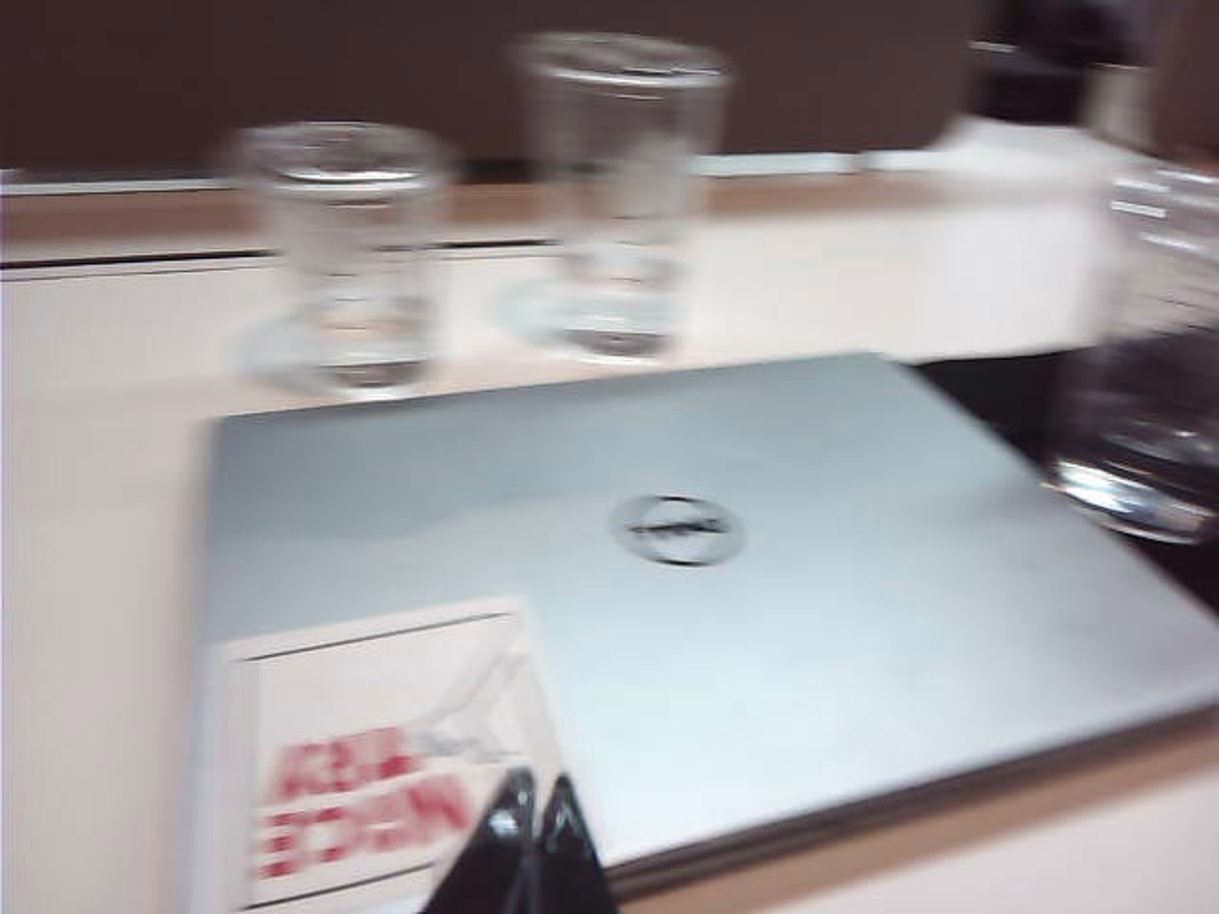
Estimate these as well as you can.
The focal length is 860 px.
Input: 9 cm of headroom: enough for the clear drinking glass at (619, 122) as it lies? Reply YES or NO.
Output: NO
